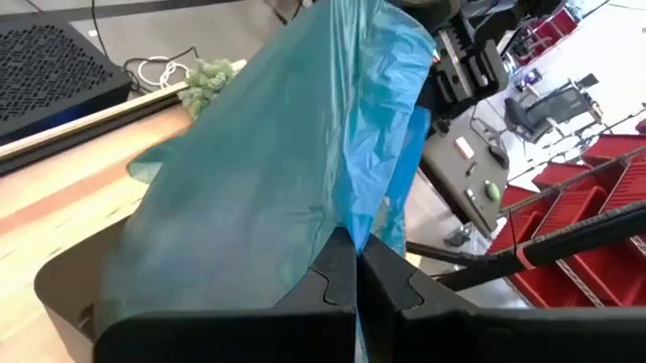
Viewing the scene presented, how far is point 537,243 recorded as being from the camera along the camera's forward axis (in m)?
0.631

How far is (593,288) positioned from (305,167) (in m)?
2.223

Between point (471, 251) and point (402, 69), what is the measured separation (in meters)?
2.624

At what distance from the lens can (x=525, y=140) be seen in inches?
140.48

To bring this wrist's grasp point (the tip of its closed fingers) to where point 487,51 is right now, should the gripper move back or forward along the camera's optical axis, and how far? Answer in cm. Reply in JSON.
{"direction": "forward", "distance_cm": 10.6}

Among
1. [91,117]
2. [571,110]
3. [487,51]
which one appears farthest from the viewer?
[571,110]

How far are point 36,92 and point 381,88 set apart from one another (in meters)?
0.920

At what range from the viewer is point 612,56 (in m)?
3.490

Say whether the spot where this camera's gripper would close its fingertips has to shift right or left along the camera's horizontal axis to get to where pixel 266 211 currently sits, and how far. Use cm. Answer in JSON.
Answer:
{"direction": "left", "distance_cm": 3.3}

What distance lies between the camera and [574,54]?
12.149 feet

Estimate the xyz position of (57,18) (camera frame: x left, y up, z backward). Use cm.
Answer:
(69.7, 43.2, -83.9)

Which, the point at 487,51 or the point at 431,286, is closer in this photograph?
the point at 431,286

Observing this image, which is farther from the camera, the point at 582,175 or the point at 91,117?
the point at 582,175

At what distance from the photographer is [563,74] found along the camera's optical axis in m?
3.784

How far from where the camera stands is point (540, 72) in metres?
3.946

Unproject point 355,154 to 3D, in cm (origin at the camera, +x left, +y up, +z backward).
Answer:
(-1.0, 1.0, -10.7)

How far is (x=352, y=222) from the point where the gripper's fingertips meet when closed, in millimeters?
15

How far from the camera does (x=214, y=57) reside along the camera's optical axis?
2.019 meters

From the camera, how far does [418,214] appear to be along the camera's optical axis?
2.553 metres

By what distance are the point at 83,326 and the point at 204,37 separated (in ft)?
7.102

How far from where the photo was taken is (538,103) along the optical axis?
365.5 centimetres

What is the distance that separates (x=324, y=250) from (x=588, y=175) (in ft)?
8.094

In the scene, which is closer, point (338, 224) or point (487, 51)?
point (338, 224)

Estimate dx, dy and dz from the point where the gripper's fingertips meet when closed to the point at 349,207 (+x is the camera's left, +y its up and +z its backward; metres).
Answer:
(0.003, 0.012, 0.010)

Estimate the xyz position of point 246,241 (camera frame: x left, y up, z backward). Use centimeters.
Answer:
(3.2, -2.3, -13.4)

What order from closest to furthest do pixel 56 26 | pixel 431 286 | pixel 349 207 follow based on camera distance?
1. pixel 431 286
2. pixel 349 207
3. pixel 56 26

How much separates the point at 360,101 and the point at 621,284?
224.8 centimetres
